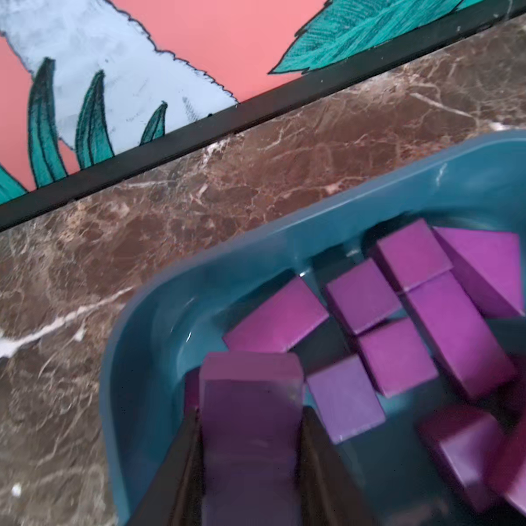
| the purple brick located at (289, 314) sideways correction (cm; count right as positive) | +2.2 |
| TCP correction for the pink block located at (462, 435) (cm; count right and down as positive) | +9.9, +4.6 |
| camera-to-purple brick located at (289, 314) distance (cm) | 17.4 |
| the pink block located at (462, 435) depth along approach from the fingertips (cm) | 2.6 |
